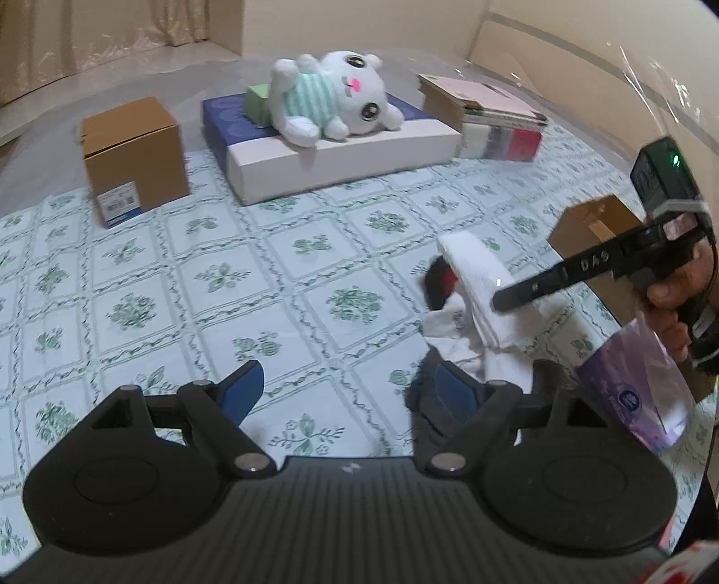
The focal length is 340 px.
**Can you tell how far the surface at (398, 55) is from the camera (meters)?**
1.164 m.

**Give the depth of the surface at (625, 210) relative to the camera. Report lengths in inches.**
17.4 in.

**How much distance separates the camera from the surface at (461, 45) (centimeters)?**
135.4 cm.

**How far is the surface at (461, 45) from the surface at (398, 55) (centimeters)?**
50.7 cm.

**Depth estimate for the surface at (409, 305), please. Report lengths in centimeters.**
32.0 cm.

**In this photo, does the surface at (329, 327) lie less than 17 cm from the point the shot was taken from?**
No.

